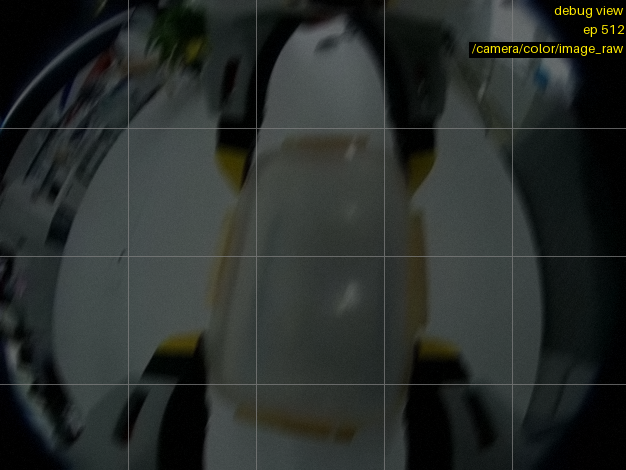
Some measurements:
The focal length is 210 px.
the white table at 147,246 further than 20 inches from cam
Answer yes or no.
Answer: No
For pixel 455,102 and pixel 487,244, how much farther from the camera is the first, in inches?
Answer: 3.6 inches farther.
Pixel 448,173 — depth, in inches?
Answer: About 7.5 inches from the camera.
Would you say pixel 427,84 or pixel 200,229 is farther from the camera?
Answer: Pixel 200,229 is further.
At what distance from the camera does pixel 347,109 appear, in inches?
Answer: Roughly 10.0 inches from the viewpoint.
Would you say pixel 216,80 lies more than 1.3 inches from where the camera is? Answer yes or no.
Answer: Yes
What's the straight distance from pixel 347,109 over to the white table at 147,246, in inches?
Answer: Somewhere around 13.6 inches.
